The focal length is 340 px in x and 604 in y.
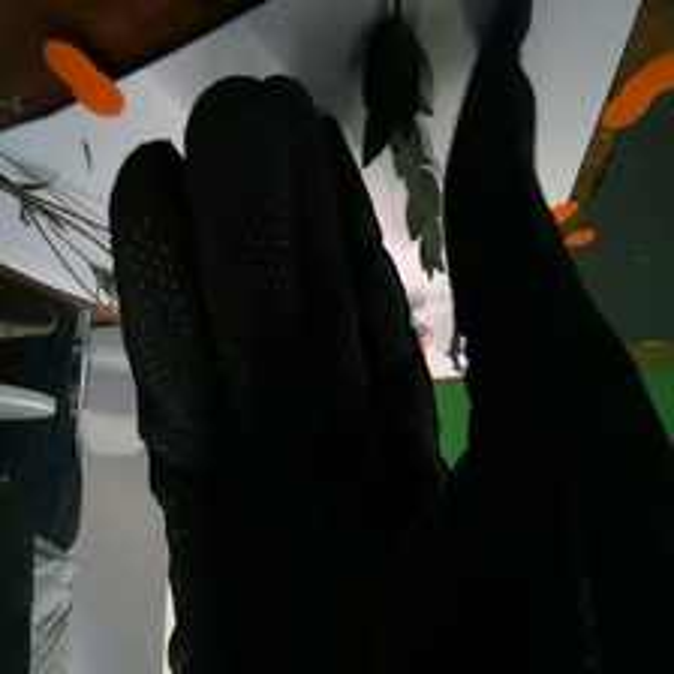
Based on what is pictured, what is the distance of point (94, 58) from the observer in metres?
0.106

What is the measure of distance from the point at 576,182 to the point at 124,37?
172 mm

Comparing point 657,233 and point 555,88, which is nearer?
point 555,88

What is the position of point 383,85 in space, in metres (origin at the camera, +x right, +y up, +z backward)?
(0.013, 0.041, -0.100)

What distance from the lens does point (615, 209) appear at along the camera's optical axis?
0.524 feet

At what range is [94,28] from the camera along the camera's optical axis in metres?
0.100

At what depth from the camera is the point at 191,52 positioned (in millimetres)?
102

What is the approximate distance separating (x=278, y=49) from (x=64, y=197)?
0.409ft

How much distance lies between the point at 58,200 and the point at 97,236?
0.023 meters

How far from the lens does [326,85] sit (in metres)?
0.110

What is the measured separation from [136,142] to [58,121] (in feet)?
0.086

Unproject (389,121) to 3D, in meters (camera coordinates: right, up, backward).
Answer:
(0.015, 0.036, -0.103)

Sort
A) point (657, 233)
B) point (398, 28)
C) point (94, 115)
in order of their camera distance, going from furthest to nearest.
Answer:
point (657, 233) > point (94, 115) > point (398, 28)

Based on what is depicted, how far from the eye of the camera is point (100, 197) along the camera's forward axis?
15.6 centimetres

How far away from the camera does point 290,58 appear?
0.338 ft

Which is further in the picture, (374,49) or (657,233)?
(657,233)

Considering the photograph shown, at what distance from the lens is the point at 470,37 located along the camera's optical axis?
0.098 meters
